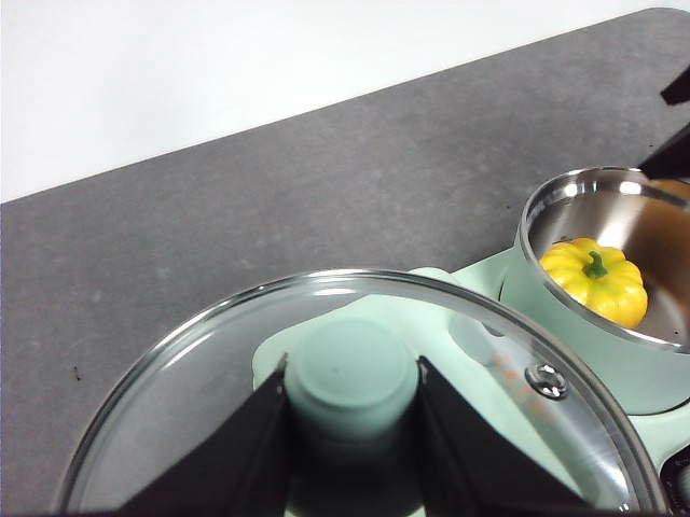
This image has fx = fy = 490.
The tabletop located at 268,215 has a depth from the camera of 21.6 inches.
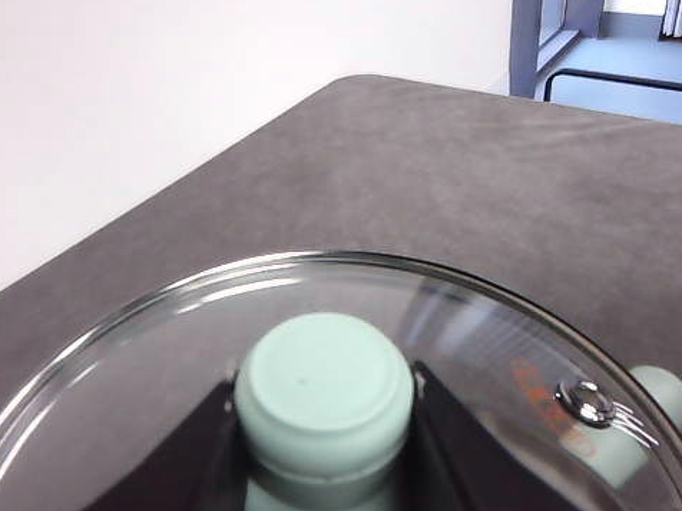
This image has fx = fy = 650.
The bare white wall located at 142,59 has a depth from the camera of 24.8 inches.
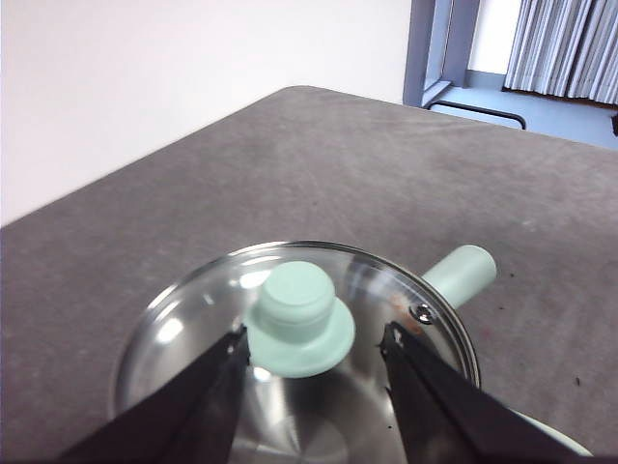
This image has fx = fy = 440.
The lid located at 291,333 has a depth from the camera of 6.9 inches.
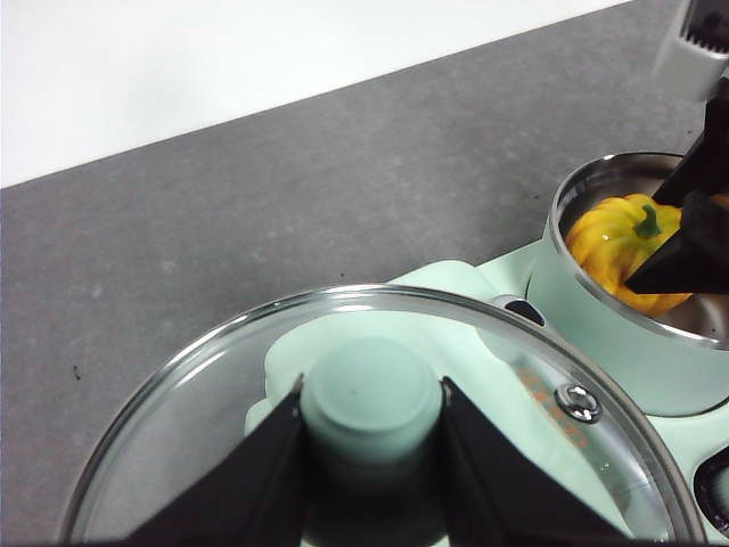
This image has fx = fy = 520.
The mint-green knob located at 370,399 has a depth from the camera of 4.1 inches.
